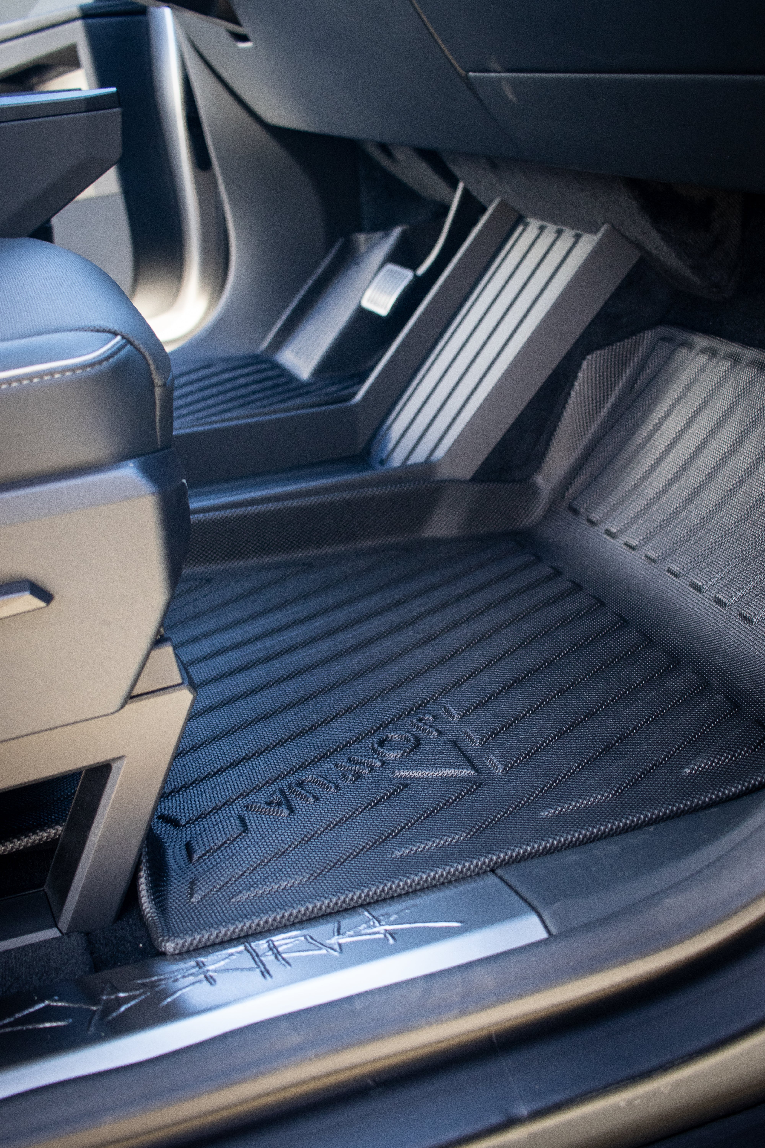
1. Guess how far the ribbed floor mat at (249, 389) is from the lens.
217 centimeters
